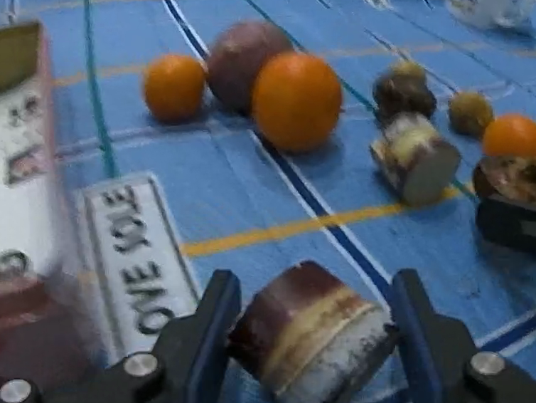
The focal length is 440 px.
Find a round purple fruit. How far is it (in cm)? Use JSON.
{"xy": [249, 63], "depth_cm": 21.0}
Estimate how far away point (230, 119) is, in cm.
22.8
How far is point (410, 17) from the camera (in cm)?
44.3
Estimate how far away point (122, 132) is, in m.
0.207
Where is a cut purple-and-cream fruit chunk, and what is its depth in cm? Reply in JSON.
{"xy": [310, 344], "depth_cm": 8.8}
